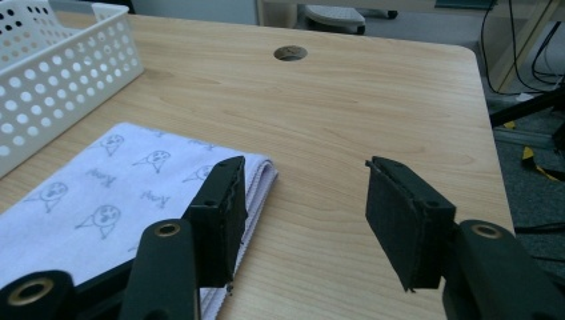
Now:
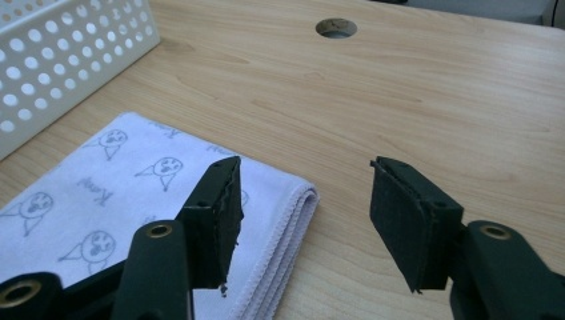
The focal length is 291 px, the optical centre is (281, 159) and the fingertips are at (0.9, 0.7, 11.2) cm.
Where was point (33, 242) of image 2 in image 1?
[54, 216]
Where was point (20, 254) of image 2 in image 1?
[44, 225]
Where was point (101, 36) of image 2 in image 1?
[96, 67]
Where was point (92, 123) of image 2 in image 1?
[89, 136]
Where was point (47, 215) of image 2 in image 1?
[63, 197]
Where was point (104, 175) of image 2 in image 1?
[107, 166]
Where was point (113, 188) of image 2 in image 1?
[116, 174]
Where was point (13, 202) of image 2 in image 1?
[35, 190]
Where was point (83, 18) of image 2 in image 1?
[81, 52]
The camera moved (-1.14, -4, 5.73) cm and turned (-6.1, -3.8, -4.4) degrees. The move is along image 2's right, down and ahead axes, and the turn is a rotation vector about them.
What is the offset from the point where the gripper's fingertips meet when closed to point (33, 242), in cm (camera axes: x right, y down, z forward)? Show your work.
Match in image 1: (54, 216)
Lens distortion: small
Without the rotation = (54, 216) rotated by (6.1, 3.8, 4.4) degrees = (84, 167)
Disparity in y = 167 - 242 = -75 px
Pixels from centre = 167 - 159 = 8 px
Depth = (focal length * move down - pixels from centre * move ahead) / disparity = (291 * (-4) - 8 * 5.73) / (-75) = (-1164 - 45.84) / (-75) = -1209.84 / (-75) = 16.1 cm
Right of the camera ~ -13.9 cm
Down from the camera ~ 4.6 cm
From the fingertips = (right, down, depth) - fingertips = (-13.9, 4.6, 16.1) - (0.9, 0.7, 11.2) = (-14.8, 3.9, 4.9) cm
Would the fingertips close on that exact spot? no
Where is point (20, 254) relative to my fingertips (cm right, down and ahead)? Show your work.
Match in image 1: (44, 225)
Lens distortion: small
Without the rotation = (44, 225) rotated by (6.1, 3.8, 4.4) degrees = (75, 174)
Disparity in y = 174 - 254 = -80 px
Pixels from centre = 174 - 159 = 15 px
Depth = (focal length * move down - pixels from centre * move ahead) / disparity = (291 * (-4) - 15 * 5.73) / (-80) = (-1164 - 85.95) / (-80) = -1249.95 / (-80) = 15.6 cm
Right of the camera ~ -14.2 cm
Down from the camera ~ 5.1 cm
From the fingertips = (right, down, depth) - fingertips = (-14.2, 5.1, 15.6) - (0.9, 0.7, 11.2) = (-15.1, 4.4, 4.4) cm
Would the fingertips close on that exact spot? no
